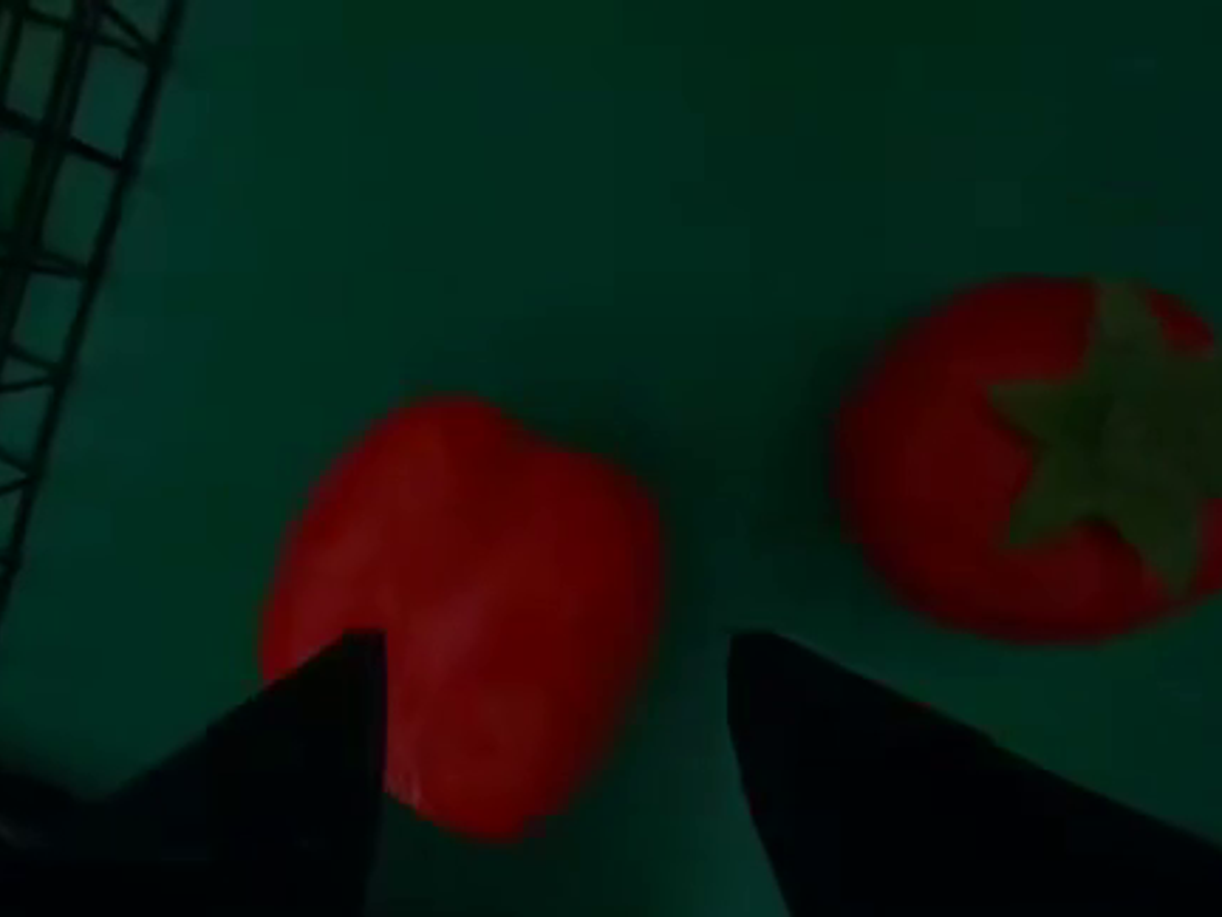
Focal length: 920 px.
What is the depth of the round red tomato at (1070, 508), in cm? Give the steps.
Actual span ~ 6.1 cm
Endpoints: (967, 292), (1128, 629)
Apparent span = sqrt((1128 - 967)**2 + (629 - 292)**2) = 373 px
Depth = focal length * actual span / apparent span = 920 * 6.1 / 373 = 15.0 cm
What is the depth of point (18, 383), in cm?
24.3
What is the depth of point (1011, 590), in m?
0.144
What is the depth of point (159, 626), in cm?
24.3
